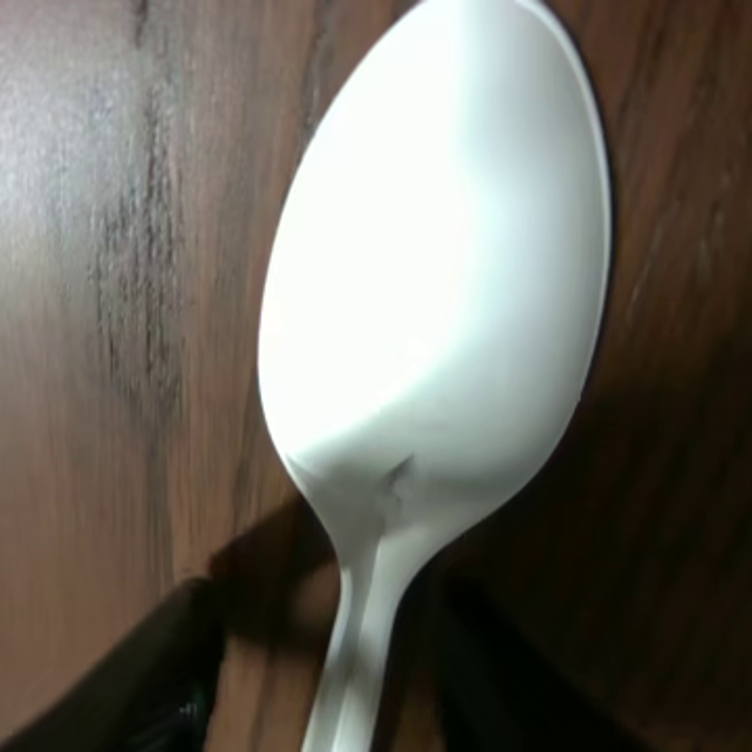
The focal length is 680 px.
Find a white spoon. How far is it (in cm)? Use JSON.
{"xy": [435, 293], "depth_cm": 7.4}
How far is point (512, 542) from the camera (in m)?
0.09
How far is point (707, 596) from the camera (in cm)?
9.4
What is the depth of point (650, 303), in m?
0.08
